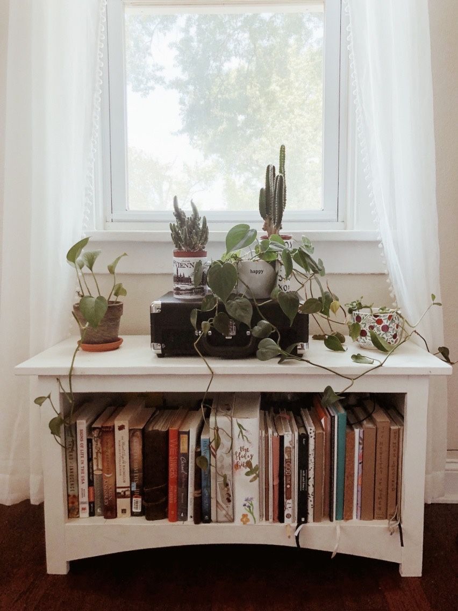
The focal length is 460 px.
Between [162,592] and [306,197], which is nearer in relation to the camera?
[162,592]

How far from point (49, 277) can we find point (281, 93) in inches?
36.1

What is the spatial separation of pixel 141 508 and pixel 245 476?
28 cm

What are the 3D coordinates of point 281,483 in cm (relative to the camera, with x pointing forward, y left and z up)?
(112, -13, -43)

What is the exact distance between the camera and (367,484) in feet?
3.67

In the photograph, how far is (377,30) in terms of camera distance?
4.05ft

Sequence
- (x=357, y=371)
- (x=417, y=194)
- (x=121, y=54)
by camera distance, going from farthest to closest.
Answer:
(x=121, y=54)
(x=417, y=194)
(x=357, y=371)

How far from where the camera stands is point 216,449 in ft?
3.58

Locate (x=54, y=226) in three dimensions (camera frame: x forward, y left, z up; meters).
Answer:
(1.28, 0.48, 0.22)

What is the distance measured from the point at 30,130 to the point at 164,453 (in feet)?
3.10

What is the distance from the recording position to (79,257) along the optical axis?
4.36ft

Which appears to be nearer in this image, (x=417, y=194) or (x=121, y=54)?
(x=417, y=194)

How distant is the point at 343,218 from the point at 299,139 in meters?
0.29

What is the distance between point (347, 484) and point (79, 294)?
890 millimetres

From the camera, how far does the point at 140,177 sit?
60.6 inches

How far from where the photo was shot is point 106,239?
139cm

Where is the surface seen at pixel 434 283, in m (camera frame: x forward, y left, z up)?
(1.26, -0.56, 0.06)

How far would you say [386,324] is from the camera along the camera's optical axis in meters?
1.16

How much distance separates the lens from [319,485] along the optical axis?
1117 millimetres

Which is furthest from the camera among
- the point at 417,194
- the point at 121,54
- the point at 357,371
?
the point at 121,54

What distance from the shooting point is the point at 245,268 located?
111 cm

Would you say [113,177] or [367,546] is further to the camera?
[113,177]

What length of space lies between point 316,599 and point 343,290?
2.68ft
